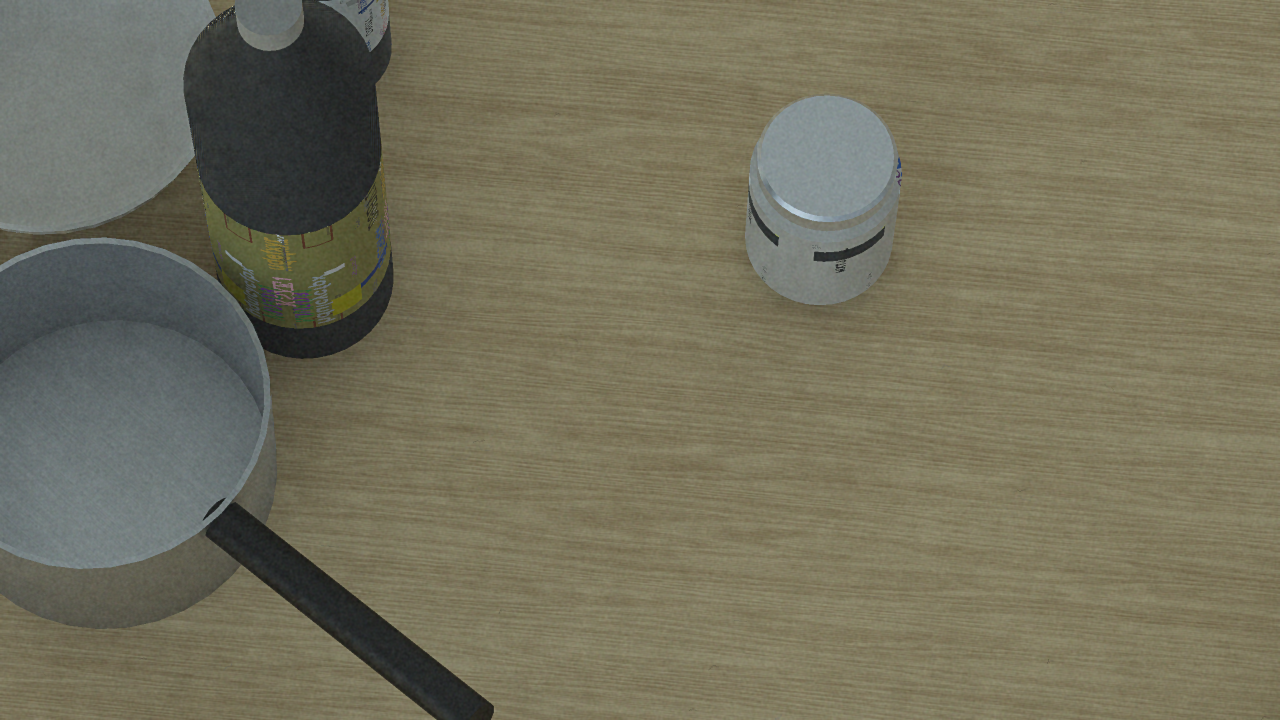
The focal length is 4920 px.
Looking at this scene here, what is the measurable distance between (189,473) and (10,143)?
203 millimetres

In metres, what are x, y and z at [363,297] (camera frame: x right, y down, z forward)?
(-0.136, -0.031, 2.420)

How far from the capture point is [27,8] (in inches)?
99.01

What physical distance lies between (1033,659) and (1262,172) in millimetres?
289

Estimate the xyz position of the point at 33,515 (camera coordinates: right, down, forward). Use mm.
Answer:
(-299, 77, 2423)

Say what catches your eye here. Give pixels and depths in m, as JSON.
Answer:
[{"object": "bottle", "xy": [292, 172], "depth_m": 2.250}]

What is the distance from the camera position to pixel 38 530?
2420 mm

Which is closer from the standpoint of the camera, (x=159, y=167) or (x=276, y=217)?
(x=276, y=217)

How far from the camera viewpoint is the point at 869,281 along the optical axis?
2462mm

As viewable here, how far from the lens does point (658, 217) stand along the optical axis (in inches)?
98.03

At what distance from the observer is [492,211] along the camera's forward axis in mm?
2490

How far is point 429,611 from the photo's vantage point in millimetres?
2410

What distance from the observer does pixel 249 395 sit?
2.448 meters

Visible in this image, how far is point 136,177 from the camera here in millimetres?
2481

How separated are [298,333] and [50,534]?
0.157 metres

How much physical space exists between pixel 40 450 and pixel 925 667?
450mm

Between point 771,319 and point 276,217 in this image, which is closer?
point 276,217
